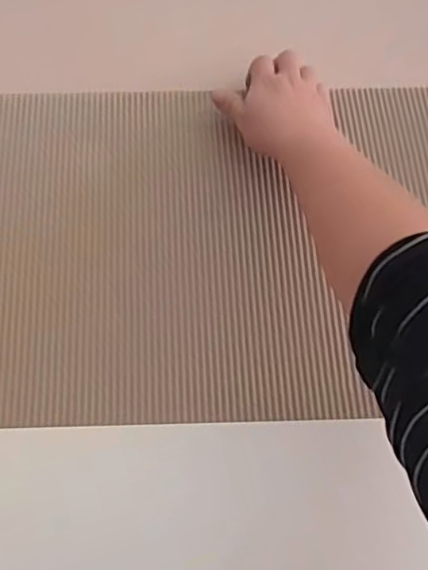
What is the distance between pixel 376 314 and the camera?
362mm

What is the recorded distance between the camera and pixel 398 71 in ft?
3.609

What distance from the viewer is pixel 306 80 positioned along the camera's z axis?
0.567 meters

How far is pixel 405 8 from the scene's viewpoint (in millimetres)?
1032

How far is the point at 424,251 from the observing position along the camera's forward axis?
1.165 feet

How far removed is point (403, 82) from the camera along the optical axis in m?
1.113

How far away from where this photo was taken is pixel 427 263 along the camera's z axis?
1.155ft
